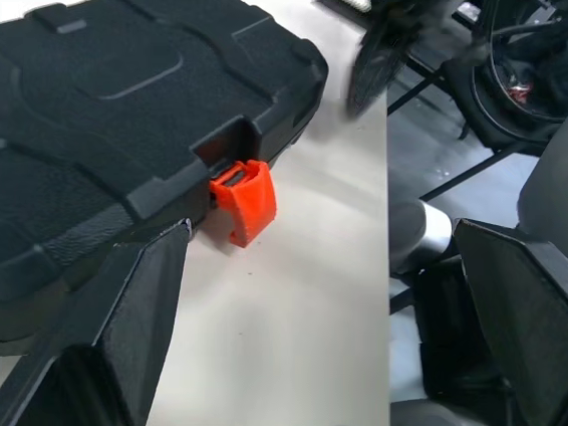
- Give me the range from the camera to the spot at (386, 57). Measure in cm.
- About 26.8cm
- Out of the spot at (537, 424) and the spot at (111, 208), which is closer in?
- The spot at (537, 424)
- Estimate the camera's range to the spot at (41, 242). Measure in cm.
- About 12.7cm
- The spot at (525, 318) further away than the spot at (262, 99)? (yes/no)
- No
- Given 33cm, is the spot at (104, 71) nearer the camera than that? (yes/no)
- Yes
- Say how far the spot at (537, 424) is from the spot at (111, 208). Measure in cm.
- About 13.5cm
